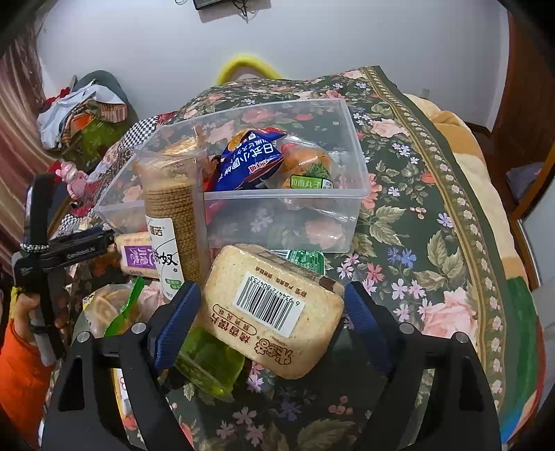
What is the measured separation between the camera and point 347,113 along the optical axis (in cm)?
17.3

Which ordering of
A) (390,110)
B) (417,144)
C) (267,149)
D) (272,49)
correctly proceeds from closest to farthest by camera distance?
(267,149)
(417,144)
(390,110)
(272,49)

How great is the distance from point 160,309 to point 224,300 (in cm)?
3.8

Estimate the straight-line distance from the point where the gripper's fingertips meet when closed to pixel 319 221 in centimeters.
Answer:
5.3

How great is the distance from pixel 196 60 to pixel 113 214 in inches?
53.97

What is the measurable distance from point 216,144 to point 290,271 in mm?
241

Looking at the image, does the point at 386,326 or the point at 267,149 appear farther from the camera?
the point at 267,149

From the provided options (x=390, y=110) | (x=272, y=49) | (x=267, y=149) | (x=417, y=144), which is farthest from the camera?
(x=272, y=49)

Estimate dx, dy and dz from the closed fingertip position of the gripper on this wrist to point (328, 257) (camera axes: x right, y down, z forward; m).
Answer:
(0.046, -0.015, 0.041)

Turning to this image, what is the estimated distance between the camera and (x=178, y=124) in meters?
0.25

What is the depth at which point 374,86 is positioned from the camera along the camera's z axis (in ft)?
1.20

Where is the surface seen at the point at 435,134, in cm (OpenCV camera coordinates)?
(24.3, -14.2, 22.4)

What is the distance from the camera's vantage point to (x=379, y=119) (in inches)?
10.87

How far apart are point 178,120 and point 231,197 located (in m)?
0.37

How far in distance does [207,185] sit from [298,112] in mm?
132

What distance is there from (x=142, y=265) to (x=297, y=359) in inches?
6.57

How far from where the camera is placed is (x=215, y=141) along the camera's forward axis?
10.81 inches

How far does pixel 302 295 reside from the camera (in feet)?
0.33

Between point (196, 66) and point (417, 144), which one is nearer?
point (417, 144)

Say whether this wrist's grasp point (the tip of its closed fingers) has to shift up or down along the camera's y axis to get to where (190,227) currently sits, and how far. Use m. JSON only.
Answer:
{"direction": "up", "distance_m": 0.038}

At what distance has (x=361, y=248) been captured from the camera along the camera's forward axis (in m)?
0.17

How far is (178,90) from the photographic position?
3.756 ft

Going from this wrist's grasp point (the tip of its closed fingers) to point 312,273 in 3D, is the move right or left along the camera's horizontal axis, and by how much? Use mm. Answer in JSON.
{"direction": "right", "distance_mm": 23}

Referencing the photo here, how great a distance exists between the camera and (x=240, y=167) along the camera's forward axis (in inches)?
7.96

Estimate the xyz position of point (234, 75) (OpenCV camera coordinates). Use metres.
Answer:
(-0.234, -0.986, 1.091)

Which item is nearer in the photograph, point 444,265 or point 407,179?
point 444,265

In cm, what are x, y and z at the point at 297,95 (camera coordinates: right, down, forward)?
(5.3, -26.8, 36.6)
